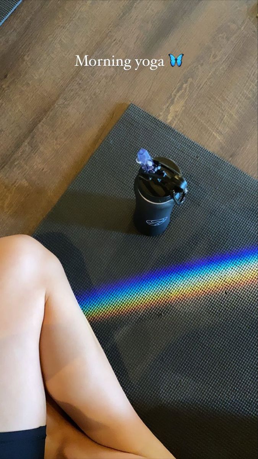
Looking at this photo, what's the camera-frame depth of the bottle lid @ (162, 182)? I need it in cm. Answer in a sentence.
The bottle lid @ (162, 182) is at a depth of 121 centimetres.
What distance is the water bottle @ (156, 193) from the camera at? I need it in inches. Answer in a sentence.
Along the camera's viewing axis, the water bottle @ (156, 193) is 48 inches out.
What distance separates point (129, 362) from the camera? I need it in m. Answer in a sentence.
Relative to the camera, point (129, 362) sits at a depth of 1.36 metres.
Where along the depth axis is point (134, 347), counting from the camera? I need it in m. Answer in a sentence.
From the lens, point (134, 347) is about 1.37 metres away.
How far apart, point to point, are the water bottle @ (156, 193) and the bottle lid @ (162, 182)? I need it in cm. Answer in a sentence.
The segment joining the water bottle @ (156, 193) and the bottle lid @ (162, 182) has a length of 3 centimetres.
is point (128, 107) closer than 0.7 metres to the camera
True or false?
false
